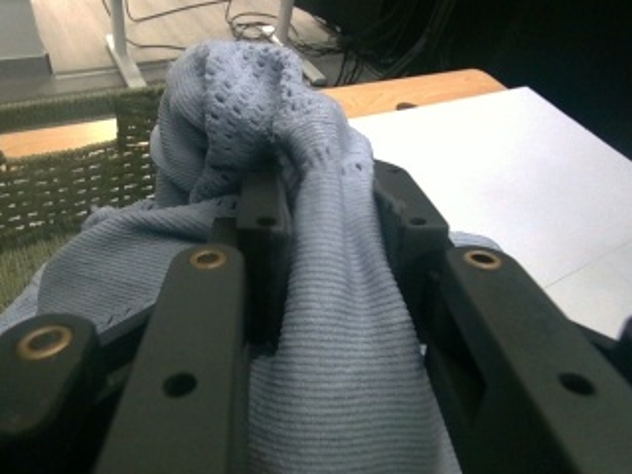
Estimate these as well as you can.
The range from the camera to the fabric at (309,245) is 0.087 metres.
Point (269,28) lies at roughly 2.142 metres from the camera.
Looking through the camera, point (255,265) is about 0.084 metres away.
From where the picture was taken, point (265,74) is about 0.111 metres away.
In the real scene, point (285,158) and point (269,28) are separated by 2.295 metres, point to point.
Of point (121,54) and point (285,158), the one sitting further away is point (121,54).
